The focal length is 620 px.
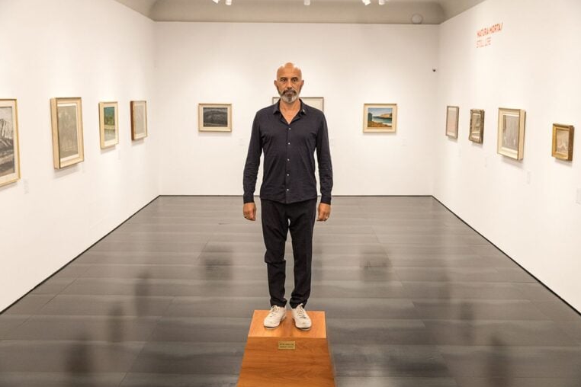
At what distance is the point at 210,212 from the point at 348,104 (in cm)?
445

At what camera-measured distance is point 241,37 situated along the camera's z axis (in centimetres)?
1445

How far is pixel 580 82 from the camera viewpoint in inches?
275

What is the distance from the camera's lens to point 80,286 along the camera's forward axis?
7.63 meters

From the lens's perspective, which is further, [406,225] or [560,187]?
[406,225]

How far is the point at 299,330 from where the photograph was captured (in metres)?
4.93

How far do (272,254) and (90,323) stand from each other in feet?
7.80

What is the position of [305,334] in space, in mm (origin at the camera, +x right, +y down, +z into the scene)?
(115, 1097, 4819)

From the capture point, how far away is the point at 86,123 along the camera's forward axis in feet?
31.6

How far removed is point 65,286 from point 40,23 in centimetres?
331

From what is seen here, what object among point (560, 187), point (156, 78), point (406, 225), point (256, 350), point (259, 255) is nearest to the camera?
point (256, 350)

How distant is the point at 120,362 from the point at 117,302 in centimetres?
171

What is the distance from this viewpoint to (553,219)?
764cm

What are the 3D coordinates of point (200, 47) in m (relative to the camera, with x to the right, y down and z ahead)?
(-2.11, -3.40, 14.49)

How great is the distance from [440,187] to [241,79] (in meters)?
5.25

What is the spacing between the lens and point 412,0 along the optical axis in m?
14.3

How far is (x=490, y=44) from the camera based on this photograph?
34.4 feet

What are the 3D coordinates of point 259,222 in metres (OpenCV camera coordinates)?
(-0.57, 0.53, 11.56)

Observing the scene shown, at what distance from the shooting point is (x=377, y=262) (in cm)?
880

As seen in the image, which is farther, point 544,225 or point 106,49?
point 106,49

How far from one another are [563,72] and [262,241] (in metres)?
4.98

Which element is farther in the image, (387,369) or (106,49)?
(106,49)

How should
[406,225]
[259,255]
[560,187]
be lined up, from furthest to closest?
1. [406,225]
2. [259,255]
3. [560,187]
